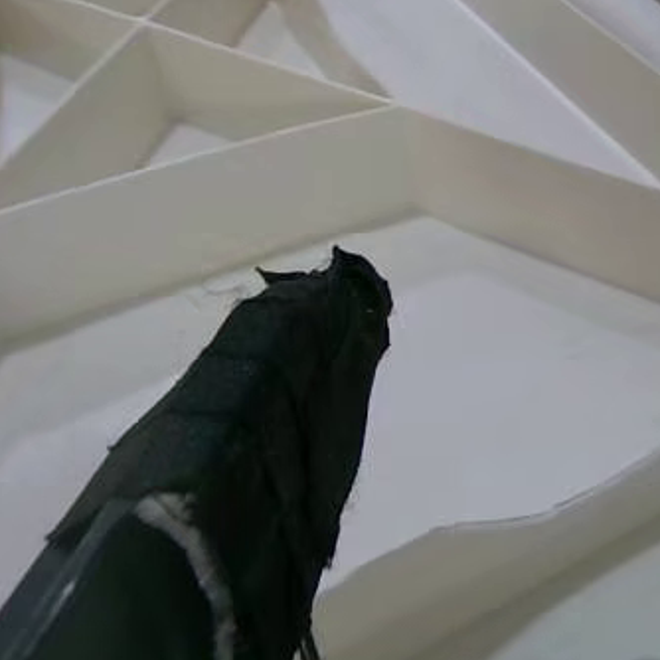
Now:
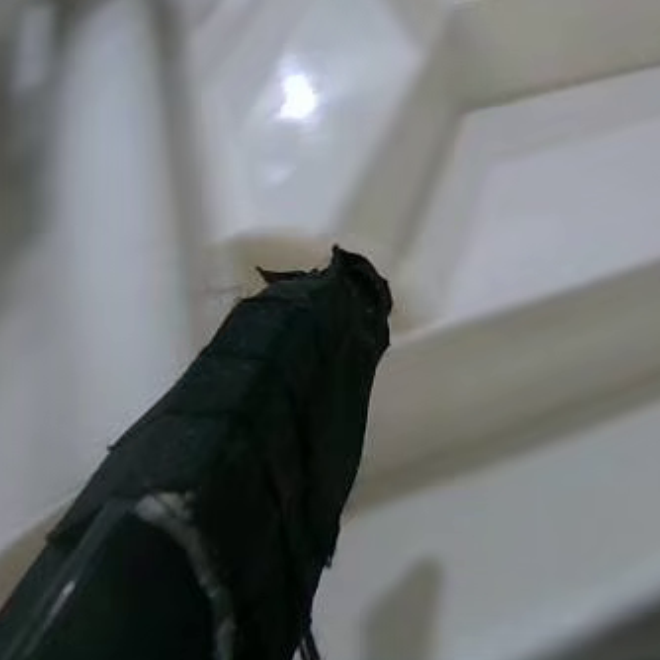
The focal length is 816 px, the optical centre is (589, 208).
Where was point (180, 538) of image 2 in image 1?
on the gripper
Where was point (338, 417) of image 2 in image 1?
on the gripper
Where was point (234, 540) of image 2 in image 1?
on the gripper
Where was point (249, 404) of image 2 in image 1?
on the gripper
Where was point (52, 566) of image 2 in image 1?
on the gripper
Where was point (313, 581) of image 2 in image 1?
on the gripper
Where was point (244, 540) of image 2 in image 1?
on the gripper
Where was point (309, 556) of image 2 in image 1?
on the gripper
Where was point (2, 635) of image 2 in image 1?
on the gripper
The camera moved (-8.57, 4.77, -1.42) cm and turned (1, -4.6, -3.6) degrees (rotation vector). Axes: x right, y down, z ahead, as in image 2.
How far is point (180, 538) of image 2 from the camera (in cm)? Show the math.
Match in image 1: it moves with the camera, so can't triangulate
Estimated depth ≈ 5.8 cm
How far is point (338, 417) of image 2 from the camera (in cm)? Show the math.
Match in image 1: it moves with the camera, so can't triangulate
Estimated depth ≈ 8.6 cm
